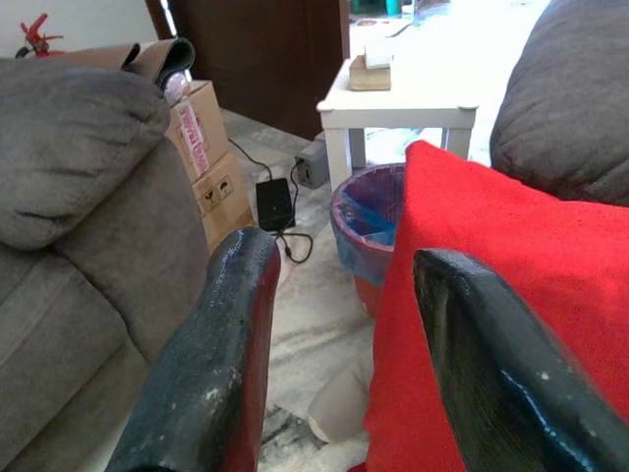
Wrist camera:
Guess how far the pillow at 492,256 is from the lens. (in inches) It's roughly 12.7in from the lens.
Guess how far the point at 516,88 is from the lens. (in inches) It's roughly 16.9in from the lens.
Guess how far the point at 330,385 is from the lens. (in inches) It's roughly 29.0in from the lens.
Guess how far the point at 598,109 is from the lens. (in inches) It's roughly 13.4in from the lens.
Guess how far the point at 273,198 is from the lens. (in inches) It's roughly 47.5in from the lens.
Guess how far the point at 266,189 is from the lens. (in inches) It's roughly 48.8in from the lens.
